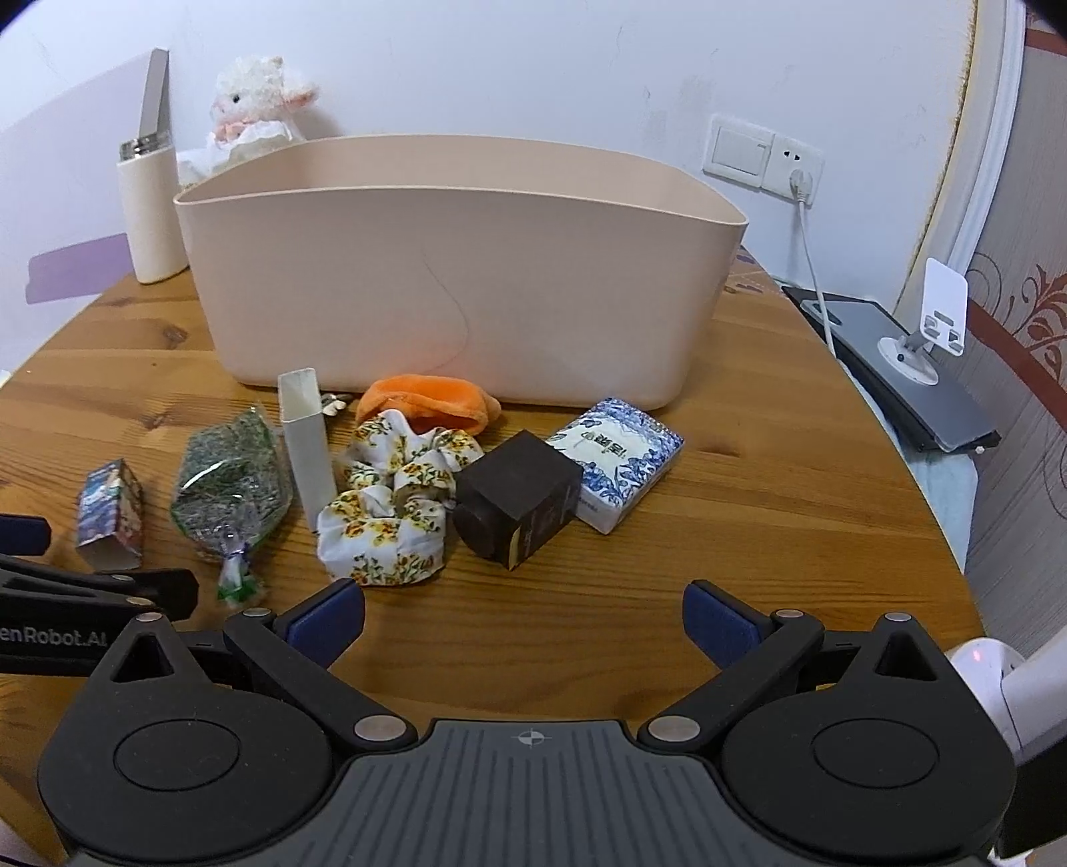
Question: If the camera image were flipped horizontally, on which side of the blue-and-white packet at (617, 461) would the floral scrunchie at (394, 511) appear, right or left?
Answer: right

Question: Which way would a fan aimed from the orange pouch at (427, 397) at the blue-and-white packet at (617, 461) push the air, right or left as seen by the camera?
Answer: right

